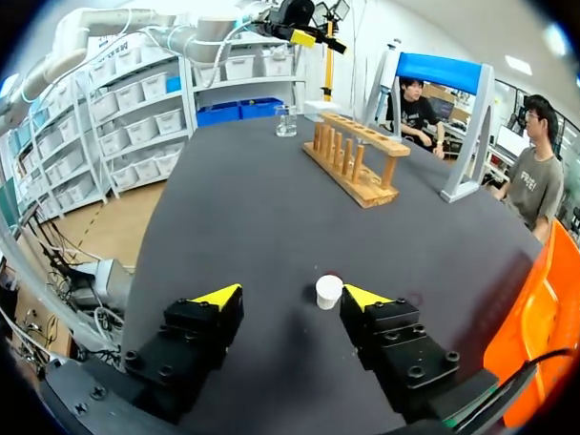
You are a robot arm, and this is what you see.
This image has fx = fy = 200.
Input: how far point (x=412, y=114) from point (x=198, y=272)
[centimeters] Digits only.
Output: 190.4
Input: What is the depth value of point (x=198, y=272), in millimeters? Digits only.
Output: 187
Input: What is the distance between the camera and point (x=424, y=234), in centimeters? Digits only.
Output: 22.0
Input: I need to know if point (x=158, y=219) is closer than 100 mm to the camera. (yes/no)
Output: no
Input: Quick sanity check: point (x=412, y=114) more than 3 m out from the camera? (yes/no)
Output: no
